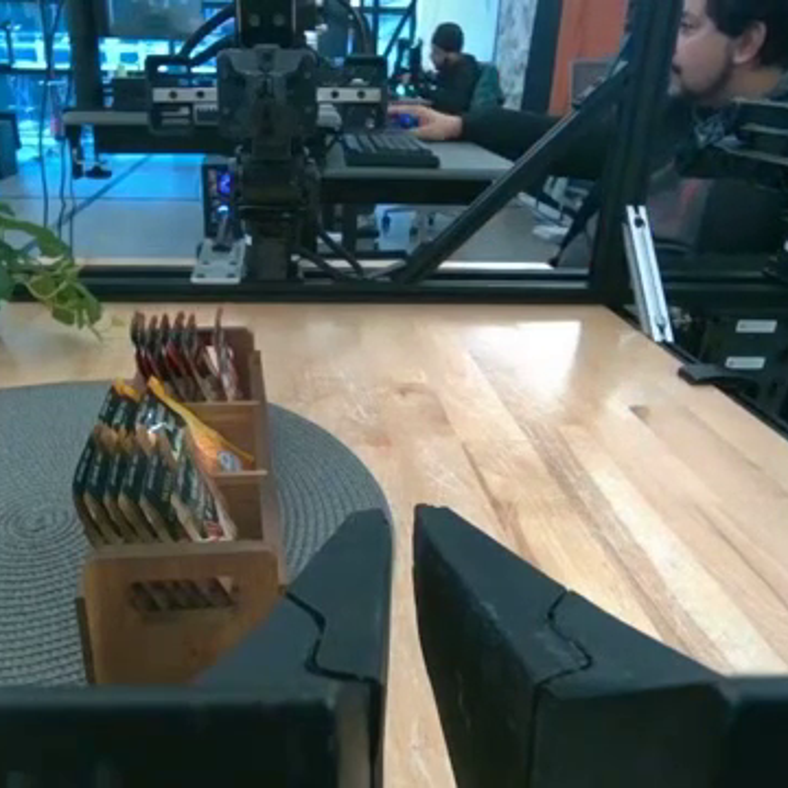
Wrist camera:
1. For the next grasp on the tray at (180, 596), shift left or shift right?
left
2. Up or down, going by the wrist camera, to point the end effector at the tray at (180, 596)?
down
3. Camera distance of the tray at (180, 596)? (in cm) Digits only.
25.7
